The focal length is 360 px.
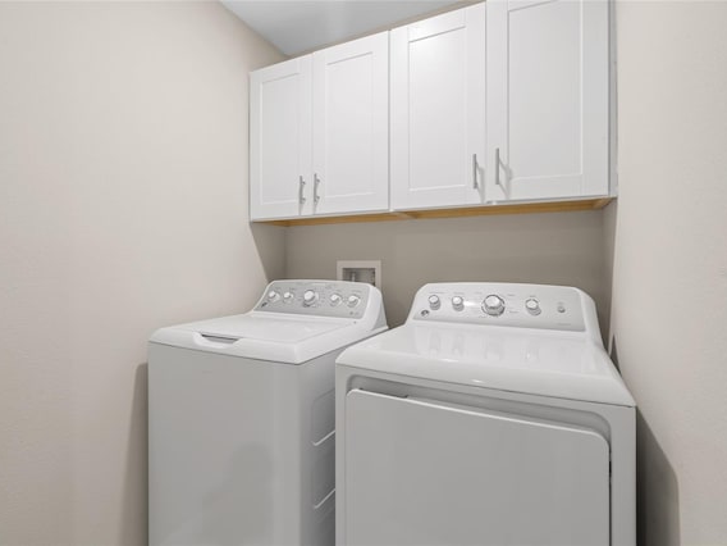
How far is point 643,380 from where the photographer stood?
2.91 feet

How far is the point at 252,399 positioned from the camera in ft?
3.64

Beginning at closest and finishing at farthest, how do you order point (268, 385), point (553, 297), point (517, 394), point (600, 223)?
point (517, 394)
point (268, 385)
point (553, 297)
point (600, 223)

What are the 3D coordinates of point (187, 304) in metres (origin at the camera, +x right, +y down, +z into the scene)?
(-0.77, 0.14, 1.57)

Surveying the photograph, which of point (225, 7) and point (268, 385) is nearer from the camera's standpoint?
point (268, 385)

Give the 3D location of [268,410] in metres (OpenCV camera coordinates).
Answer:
(-0.29, 0.42, 1.09)

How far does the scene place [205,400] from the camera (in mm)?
1198

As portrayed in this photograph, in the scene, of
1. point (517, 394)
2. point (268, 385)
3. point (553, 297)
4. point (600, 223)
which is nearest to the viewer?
point (517, 394)

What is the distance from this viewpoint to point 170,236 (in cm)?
149

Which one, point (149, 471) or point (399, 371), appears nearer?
point (399, 371)

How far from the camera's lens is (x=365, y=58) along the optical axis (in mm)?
1613

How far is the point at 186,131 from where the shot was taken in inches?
61.2

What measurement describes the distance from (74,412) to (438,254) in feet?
5.23

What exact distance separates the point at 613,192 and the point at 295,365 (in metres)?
1.17

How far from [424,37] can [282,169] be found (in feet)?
2.82

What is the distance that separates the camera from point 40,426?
108 cm

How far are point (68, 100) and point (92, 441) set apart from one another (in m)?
1.14

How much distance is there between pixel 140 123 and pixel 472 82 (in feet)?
4.24

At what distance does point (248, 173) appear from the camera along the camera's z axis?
6.22ft

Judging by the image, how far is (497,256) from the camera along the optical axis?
172 cm

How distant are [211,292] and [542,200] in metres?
1.46

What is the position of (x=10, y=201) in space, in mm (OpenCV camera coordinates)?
(-1015, -204, 1015)

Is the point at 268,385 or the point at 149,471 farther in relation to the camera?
the point at 149,471
